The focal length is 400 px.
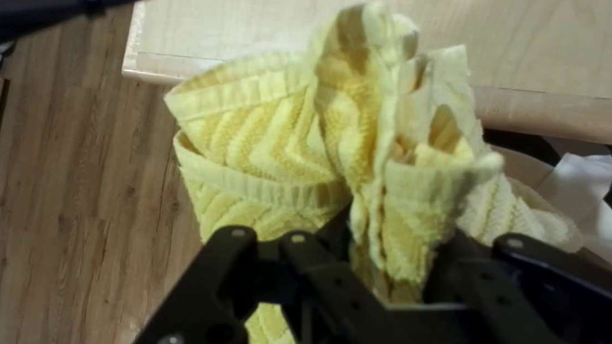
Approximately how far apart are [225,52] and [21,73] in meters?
1.543

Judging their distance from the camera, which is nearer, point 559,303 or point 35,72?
point 559,303

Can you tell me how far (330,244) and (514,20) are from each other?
0.822 ft

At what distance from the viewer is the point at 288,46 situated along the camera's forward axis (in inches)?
13.60

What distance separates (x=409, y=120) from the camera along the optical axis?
0.137m

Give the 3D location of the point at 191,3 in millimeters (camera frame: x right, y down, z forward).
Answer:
(-109, -160, 385)

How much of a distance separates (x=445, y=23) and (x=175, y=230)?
1125mm

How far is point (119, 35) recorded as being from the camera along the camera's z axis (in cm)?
138.0

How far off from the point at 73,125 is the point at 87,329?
70.0 cm

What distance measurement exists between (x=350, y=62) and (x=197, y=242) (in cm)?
116.8

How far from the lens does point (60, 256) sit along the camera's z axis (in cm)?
140.5

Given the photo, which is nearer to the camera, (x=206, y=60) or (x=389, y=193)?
(x=389, y=193)

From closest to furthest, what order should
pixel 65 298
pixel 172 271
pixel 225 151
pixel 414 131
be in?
pixel 414 131, pixel 225 151, pixel 172 271, pixel 65 298

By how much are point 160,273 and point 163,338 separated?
129.2cm

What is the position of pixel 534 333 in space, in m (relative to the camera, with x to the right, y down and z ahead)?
(0.043, 0.031, 0.076)

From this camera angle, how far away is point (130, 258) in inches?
51.55

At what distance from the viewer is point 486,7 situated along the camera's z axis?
0.970ft

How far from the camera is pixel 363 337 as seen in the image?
76mm

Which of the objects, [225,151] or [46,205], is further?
[46,205]

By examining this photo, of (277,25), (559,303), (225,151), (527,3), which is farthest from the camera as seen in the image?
(277,25)

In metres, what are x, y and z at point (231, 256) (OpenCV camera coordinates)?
(-0.020, 0.023, 0.110)

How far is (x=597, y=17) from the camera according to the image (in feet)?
0.890

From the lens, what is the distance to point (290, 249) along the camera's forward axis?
11.6 centimetres
